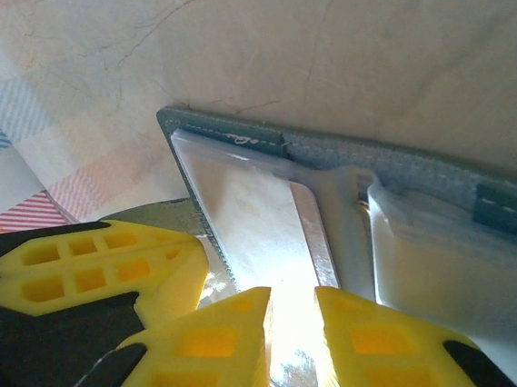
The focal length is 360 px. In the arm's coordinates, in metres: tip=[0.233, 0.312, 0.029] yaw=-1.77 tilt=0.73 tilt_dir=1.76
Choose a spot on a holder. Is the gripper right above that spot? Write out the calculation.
Holder: at (236, 137)
Going straight down, the gripper lands at: (313, 279)
Offset right in the image ≈ -0.029 m
Offset up in the image ≈ 0.033 m
Image right, in the arm's axes = (cos(yaw), sin(yaw)) = (cos(-1.77), sin(-1.77)) = (-0.198, -0.980)
Image up, in the arm's axes = (-sin(yaw), cos(yaw)) = (0.980, -0.198)
Move = offset right × image right + offset up × image up = -0.029 × (-0.198, -0.980) + 0.033 × (0.980, -0.198) = (0.038, 0.022) m
New position = tip + move = (0.233, 0.312) + (0.038, 0.022) = (0.271, 0.334) m
Length of the move = √(0.038² + 0.022²) = 0.044 m
Lined up (within 0.02 m)? 0.044 ≥ 0.02, so no
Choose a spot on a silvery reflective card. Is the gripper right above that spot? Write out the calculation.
Silvery reflective card: at (245, 214)
Going straight down, the gripper lands at: (313, 279)
Offset right in the image ≈ -0.024 m
Offset up in the image ≈ 0.009 m
Image right, in the arm's axes = (cos(yaw), sin(yaw)) = (cos(-1.77), sin(-1.77)) = (-0.198, -0.980)
Image up, in the arm's axes = (-sin(yaw), cos(yaw)) = (0.980, -0.198)
Move = offset right × image right + offset up × image up = -0.024 × (-0.198, -0.980) + 0.009 × (0.980, -0.198) = (0.014, 0.022) m
New position = tip + move = (0.233, 0.312) + (0.014, 0.022) = (0.247, 0.334) m
Length of the move = √(0.014² + 0.022²) = 0.026 m
Lined up (within 0.02 m)? 0.026 ≥ 0.02, so no
